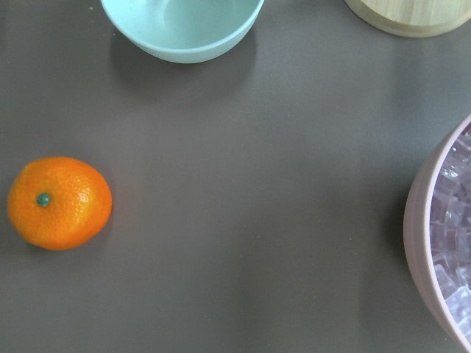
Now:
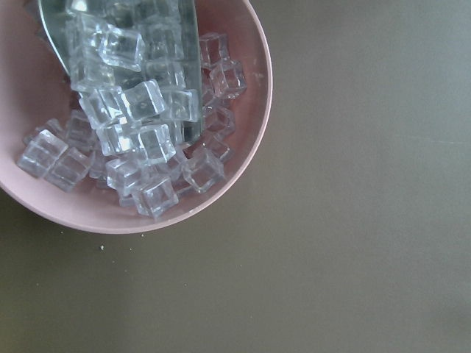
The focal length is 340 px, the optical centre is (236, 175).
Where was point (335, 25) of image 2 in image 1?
out of view
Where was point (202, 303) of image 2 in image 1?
out of view
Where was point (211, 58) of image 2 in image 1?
out of view
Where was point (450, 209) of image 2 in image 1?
out of view
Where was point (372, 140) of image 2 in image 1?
out of view
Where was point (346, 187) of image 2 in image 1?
out of view
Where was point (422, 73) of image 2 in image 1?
out of view
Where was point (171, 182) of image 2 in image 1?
out of view
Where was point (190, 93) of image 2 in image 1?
out of view
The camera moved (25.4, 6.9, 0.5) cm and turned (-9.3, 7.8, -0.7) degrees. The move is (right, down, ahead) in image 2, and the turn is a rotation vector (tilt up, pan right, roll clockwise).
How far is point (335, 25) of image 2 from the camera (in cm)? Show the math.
Match in image 1: out of view, so can't triangulate
Depth by eye ~ 33.5 cm
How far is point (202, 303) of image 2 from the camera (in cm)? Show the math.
Match in image 1: out of view, so can't triangulate
Depth by eye ~ 32.3 cm
